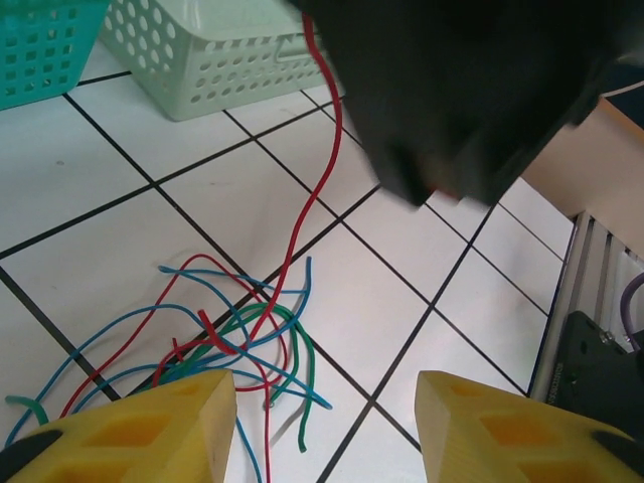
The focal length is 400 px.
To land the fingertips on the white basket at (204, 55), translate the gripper 79 mm left, 67 mm up and 220 mm forward.
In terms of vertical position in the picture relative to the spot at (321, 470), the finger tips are further up.
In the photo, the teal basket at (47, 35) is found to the left of the gripper.
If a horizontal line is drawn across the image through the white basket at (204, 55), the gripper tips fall below it.
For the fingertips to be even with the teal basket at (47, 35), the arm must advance 179 mm.
